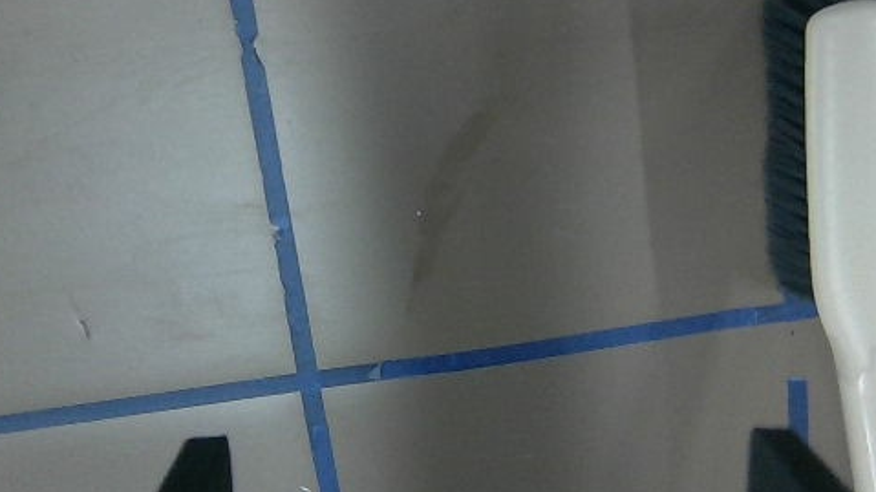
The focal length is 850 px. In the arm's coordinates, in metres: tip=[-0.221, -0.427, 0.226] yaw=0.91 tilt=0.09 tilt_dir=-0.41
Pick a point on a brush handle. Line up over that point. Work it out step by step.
Brush handle: pixel (871, 395)
Spot straight below the gripper: (437, 175)
Gap right in the picture ≈ 0.182 m
Gap up in the picture ≈ -0.088 m
Picture right, in the arm's axes = (cos(yaw), sin(yaw)) = (cos(0.91), sin(0.91)) = (0.614, 0.790)
Picture up, in the arm's axes = (-sin(yaw), cos(yaw)) = (-0.790, 0.614)
Move = gap right * picture right + gap up * picture up = 0.182 * (0.614, 0.790) + (-0.088) * (-0.790, 0.614) = (0.181, 0.090) m
Target = tip + move = (-0.221, -0.427) + (0.181, 0.090) = (-0.040, -0.337) m
Length of the move = sqrt(0.181^2 + 0.090^2) = 0.202 m
Already lined up (within 0.02 m)? 0.202 >= 0.02, so no
